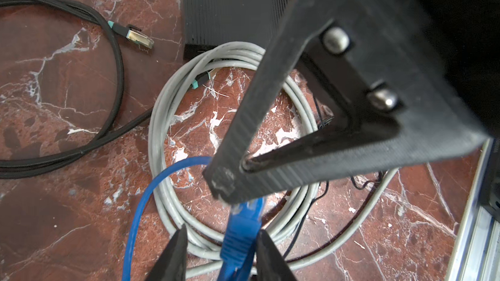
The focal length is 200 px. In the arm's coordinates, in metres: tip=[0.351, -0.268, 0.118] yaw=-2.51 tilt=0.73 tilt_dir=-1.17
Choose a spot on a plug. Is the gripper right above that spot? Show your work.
Plug: pixel (238, 236)
Going straight down, the gripper lands at: (219, 242)
Error right in the picture ≈ 0.007 m
Error up in the picture ≈ 0.005 m
Picture right, in the arm's axes = (cos(yaw), sin(yaw)) = (cos(-2.51), sin(-2.51)) = (-0.807, -0.590)
Picture up, in the arm's axes = (-sin(yaw), cos(yaw)) = (0.590, -0.807)
Move = error right × picture right + error up × picture up = 0.007 × (-0.807, -0.590) + 0.005 × (0.590, -0.807) = (-0.003, -0.008) m
New position = tip + move = (0.351, -0.268) + (-0.003, -0.008) = (0.348, -0.276) m
Distance to move = √((-0.003)² + (-0.008)²) = 0.009 m
Lined up (within 0.02 m)? 0.009 < 0.02, so yes
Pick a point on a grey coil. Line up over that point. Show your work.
Grey coil: pixel (160, 121)
Going straight down, the gripper lands at: (219, 242)
Error right in the picture ≈ -0.037 m
Error up in the picture ≈ 0.075 m
Picture right, in the arm's axes = (cos(yaw), sin(yaw)) = (cos(-2.51), sin(-2.51)) = (-0.807, -0.590)
Picture up, in the arm's axes = (-sin(yaw), cos(yaw)) = (0.590, -0.807)
Move = error right × picture right + error up × picture up = -0.037 × (-0.807, -0.590) + 0.075 × (0.590, -0.807) = (0.074, -0.039) m
New position = tip + move = (0.351, -0.268) + (0.074, -0.039) = (0.425, -0.307) m
Distance to move = √(0.074² + (-0.039)²) = 0.084 m
Already lined up (within 0.02 m)? 0.084 ≥ 0.02, so no
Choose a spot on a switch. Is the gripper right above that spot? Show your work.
Switch: pixel (230, 18)
Going straight down, the gripper lands at: (219, 242)
Error right in the picture ≈ 0.029 m
Error up in the picture ≈ 0.183 m
Picture right, in the arm's axes = (cos(yaw), sin(yaw)) = (cos(-2.51), sin(-2.51)) = (-0.807, -0.590)
Picture up, in the arm's axes = (-sin(yaw), cos(yaw)) = (0.590, -0.807)
Move = error right × picture right + error up × picture up = 0.029 × (-0.807, -0.590) + 0.183 × (0.590, -0.807) = (0.085, -0.165) m
New position = tip + move = (0.351, -0.268) + (0.085, -0.165) = (0.436, -0.433) m
Distance to move = √(0.085² + (-0.165)²) = 0.186 m
Lined up (within 0.02 m)? 0.186 ≥ 0.02, so no
